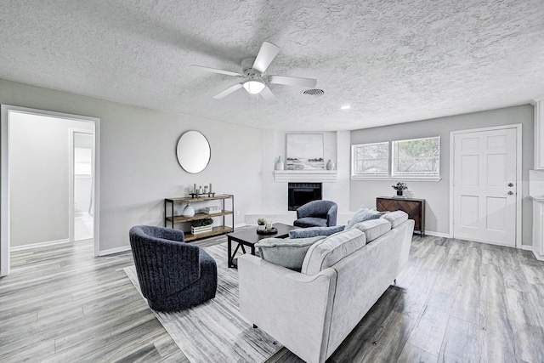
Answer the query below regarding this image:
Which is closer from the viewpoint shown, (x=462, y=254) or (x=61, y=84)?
(x=61, y=84)

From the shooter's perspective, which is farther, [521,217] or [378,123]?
[378,123]

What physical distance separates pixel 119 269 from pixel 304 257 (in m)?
2.76

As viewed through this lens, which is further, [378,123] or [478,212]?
[378,123]

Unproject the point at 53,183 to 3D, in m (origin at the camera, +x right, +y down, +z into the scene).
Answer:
(-3.75, 0.03, 3.98)

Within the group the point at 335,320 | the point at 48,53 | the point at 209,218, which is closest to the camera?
the point at 335,320

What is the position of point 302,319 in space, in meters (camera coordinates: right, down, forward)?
(0.19, 0.85, 1.42)

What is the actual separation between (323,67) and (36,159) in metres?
4.71

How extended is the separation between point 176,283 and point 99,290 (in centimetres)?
116

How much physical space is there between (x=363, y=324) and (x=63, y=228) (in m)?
4.97

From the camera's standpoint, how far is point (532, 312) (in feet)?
6.90

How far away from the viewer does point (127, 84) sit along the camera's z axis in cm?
299

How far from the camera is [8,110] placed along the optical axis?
9.37ft

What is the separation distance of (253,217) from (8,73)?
4498 millimetres

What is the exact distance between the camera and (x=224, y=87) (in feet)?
10.1

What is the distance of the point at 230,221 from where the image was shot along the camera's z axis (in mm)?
5297

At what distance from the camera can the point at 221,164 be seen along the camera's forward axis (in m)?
5.11

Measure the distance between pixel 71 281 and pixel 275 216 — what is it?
3.96 m

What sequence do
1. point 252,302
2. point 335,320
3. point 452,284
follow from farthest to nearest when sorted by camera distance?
point 452,284 > point 252,302 > point 335,320

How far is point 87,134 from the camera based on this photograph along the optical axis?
430 centimetres

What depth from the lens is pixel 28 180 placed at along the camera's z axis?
148 inches

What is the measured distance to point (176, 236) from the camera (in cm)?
265

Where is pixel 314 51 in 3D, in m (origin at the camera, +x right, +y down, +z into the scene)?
(0.40, -1.23, 2.19)
